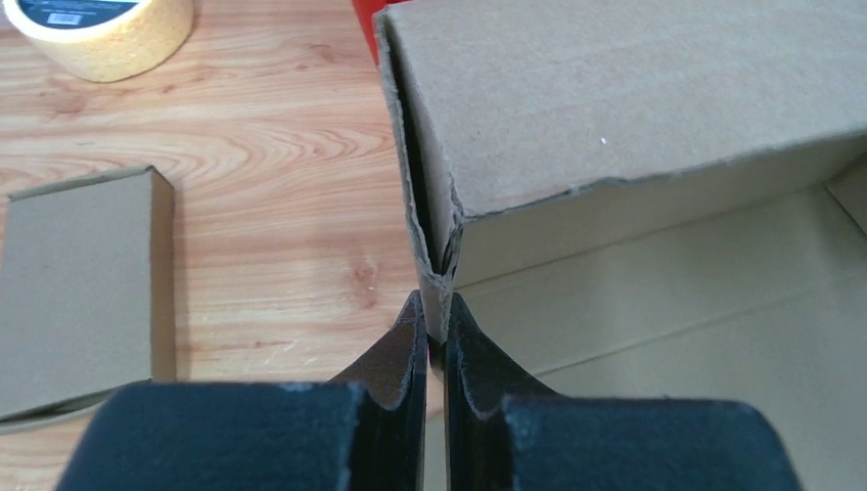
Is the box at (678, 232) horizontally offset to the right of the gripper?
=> yes
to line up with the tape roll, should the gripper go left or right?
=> left
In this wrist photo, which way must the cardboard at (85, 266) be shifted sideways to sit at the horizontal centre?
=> right
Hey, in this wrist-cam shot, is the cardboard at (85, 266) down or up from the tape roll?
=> down
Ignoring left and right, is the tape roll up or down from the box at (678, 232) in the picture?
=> up
